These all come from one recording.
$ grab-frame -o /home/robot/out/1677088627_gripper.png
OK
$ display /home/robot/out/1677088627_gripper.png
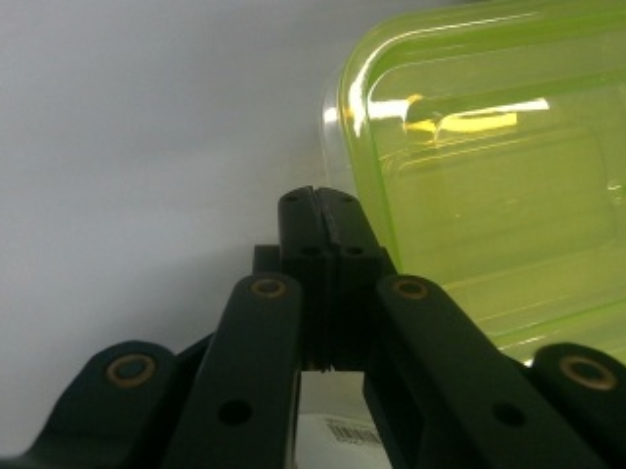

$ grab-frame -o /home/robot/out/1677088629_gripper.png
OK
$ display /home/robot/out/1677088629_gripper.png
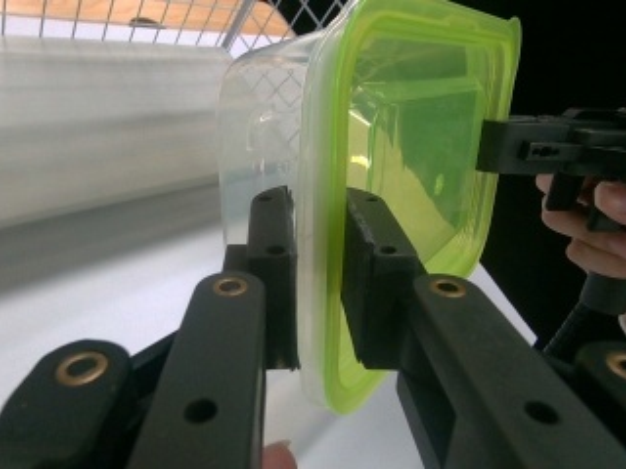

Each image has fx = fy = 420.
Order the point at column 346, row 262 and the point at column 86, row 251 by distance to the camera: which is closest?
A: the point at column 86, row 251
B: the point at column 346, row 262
B
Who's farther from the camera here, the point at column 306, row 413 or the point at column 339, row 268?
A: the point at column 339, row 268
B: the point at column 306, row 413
B
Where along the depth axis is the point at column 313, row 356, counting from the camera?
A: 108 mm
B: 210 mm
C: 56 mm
A
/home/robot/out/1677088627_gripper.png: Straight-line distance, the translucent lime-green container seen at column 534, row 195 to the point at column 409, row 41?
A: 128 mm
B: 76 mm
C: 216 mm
B
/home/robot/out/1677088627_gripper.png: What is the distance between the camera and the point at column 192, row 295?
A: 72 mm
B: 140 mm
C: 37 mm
B
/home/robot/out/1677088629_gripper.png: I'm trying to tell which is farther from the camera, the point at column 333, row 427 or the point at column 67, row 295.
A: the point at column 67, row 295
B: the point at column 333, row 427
B
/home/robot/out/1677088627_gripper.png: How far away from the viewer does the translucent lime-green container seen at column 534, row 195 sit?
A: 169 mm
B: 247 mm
A
